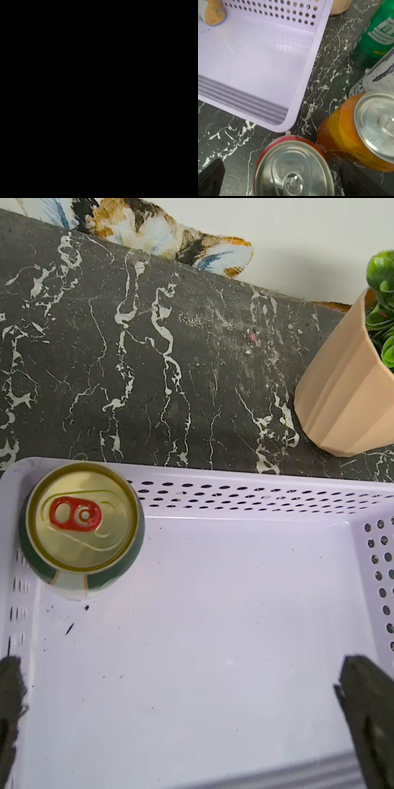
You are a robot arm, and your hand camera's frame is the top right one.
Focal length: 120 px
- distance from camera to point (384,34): 8 inches.
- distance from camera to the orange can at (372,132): 4 inches.
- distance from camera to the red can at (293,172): 3 inches.
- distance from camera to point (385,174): 8 inches.
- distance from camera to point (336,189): 7 inches.
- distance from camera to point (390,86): 6 inches.
